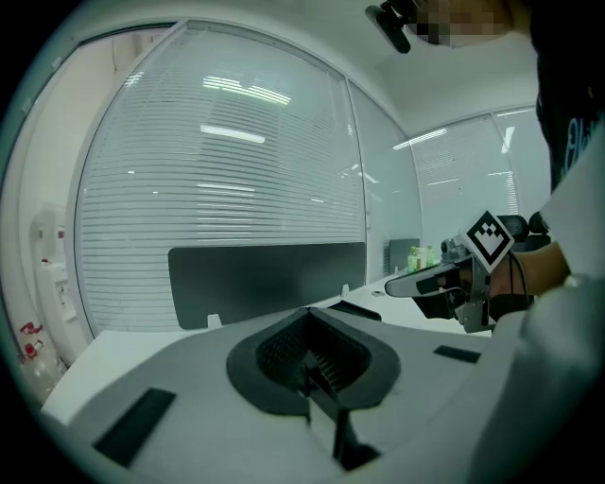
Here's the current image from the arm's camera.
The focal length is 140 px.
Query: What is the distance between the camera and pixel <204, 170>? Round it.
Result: That's 36 centimeters.
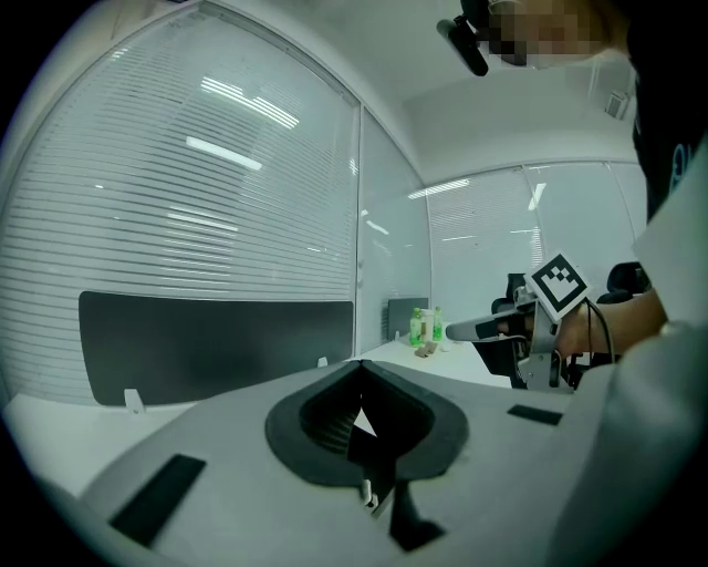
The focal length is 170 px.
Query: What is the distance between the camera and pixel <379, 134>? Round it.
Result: That's 104 centimeters.
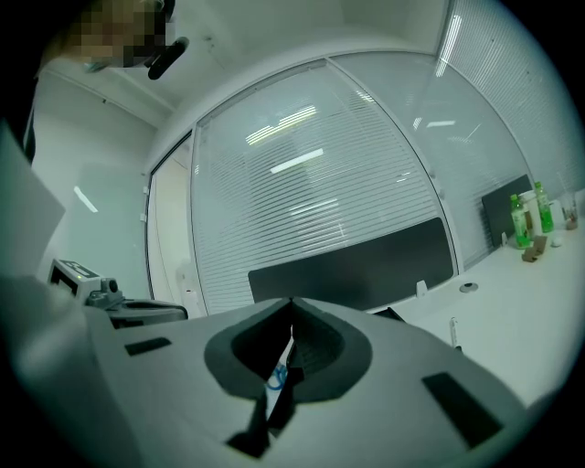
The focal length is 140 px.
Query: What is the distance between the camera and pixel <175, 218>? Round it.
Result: That's 158 centimeters.
